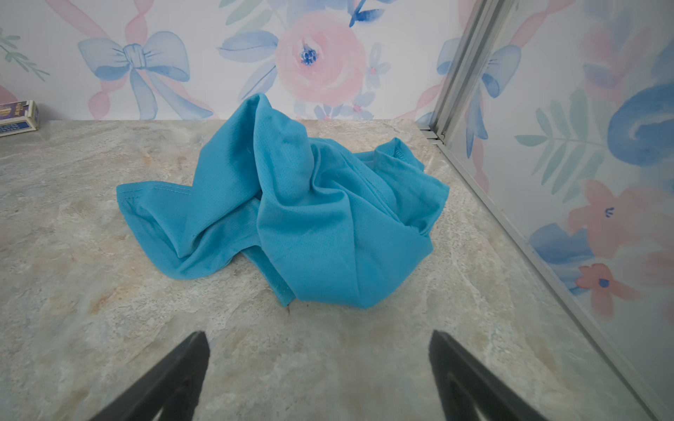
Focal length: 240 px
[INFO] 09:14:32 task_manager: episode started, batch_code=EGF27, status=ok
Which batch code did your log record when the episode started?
EGF27
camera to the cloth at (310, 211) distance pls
15.8 centimetres
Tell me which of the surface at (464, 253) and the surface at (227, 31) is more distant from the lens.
the surface at (227, 31)
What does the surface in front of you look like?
It is a flat, beige-grey surface with a mottled, stone-like pattern.
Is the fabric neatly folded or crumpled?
It is crumpled into a loose heap with raised folds.
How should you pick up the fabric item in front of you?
Pinch a raised fold gently between your fingers and lift it slowly so it doesn't snag.
